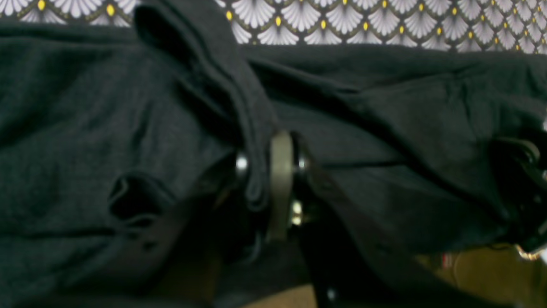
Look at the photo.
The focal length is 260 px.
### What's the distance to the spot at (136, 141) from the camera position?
6 inches

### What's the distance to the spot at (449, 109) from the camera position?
9 inches

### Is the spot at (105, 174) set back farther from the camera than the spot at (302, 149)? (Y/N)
Y

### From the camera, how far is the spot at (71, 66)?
6 inches

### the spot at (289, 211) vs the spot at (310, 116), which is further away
the spot at (310, 116)

